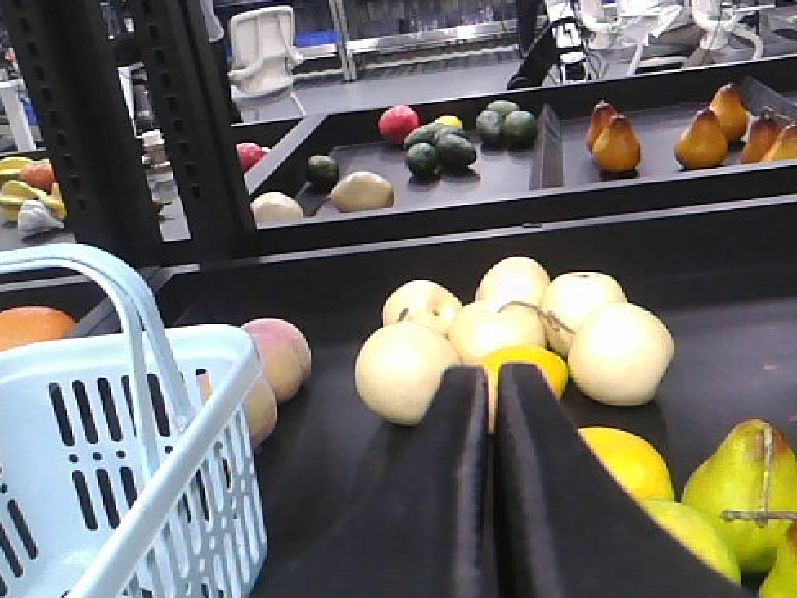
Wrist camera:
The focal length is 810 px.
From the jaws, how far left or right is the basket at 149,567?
left 149 mm

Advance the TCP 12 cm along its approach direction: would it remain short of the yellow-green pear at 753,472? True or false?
true

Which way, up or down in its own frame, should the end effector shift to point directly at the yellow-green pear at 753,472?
down

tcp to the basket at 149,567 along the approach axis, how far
186 mm

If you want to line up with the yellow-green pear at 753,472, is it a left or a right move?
right

